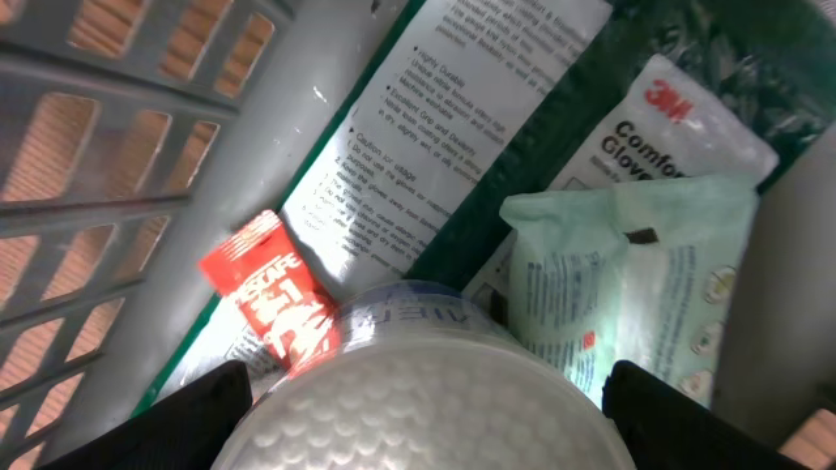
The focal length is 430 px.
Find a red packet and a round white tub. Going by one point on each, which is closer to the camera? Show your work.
Red packet: pixel (268, 294), depth: about 14.8 cm
Round white tub: pixel (418, 372), depth: about 7.3 cm
Depths: 7.3 < 14.8
Closer to the camera: round white tub
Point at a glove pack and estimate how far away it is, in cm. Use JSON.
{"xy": [666, 144], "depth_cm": 14.1}
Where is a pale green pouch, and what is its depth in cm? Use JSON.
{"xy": [614, 287], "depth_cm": 13.0}
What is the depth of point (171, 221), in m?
0.15
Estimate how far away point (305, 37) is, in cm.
14.1
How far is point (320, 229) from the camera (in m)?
0.15
